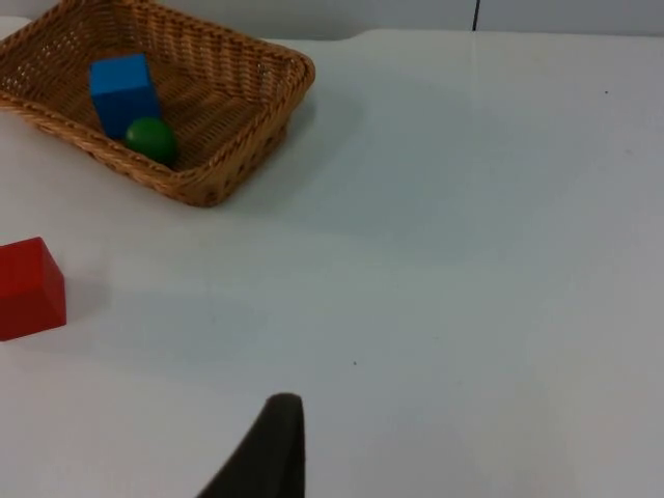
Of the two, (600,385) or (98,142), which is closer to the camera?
(600,385)

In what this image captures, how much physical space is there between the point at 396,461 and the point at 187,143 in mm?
352

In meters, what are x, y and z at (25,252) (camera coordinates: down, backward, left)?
(-0.010, -0.452, 0.216)

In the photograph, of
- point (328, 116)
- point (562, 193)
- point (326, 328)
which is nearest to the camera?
point (326, 328)

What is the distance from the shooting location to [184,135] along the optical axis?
0.599 m

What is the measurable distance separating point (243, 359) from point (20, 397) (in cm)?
15.0

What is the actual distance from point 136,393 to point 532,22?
58.9 centimetres

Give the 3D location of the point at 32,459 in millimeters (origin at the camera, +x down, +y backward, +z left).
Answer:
(121, -403, 188)

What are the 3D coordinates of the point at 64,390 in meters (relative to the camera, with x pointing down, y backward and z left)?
(0.084, -0.434, 0.181)

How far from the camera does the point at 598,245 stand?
51.7cm

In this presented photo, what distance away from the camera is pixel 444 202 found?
1.808 ft

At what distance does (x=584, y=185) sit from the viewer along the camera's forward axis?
0.564 m

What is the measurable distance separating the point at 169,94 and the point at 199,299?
0.261m

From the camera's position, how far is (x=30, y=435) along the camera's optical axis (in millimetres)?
413

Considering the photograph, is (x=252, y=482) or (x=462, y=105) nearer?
(x=252, y=482)

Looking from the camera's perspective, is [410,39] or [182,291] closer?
[182,291]

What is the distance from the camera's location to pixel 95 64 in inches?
22.83

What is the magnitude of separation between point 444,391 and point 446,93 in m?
0.350

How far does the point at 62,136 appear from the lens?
53.8cm

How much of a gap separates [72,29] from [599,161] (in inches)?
21.28

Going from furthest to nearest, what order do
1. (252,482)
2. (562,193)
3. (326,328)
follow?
(562,193)
(326,328)
(252,482)

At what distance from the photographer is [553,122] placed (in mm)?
622

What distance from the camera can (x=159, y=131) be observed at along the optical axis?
55.1 cm
